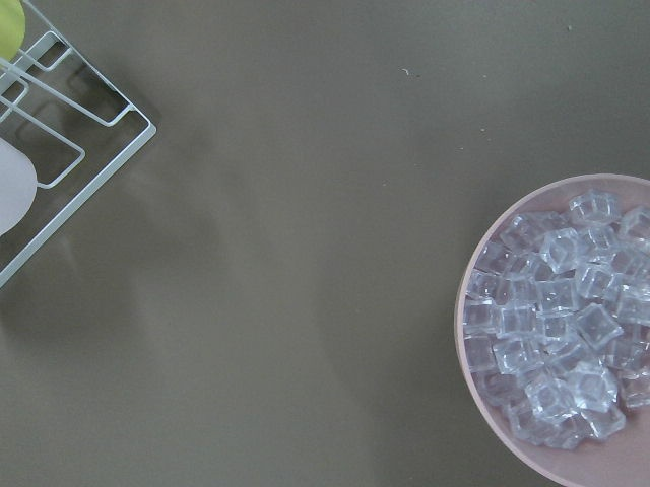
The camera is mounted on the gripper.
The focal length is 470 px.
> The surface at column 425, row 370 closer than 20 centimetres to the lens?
No
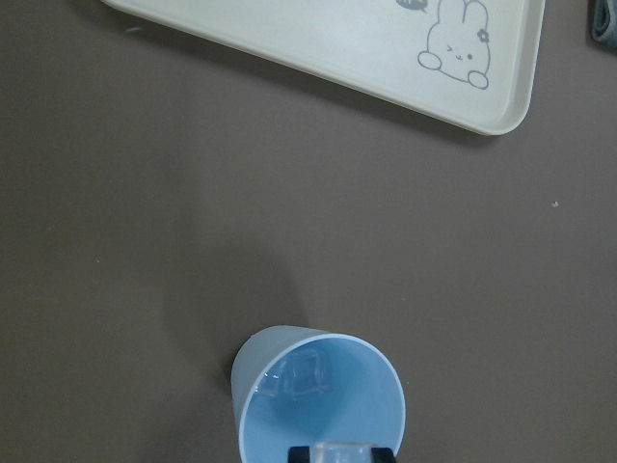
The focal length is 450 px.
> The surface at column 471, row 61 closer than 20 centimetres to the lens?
No
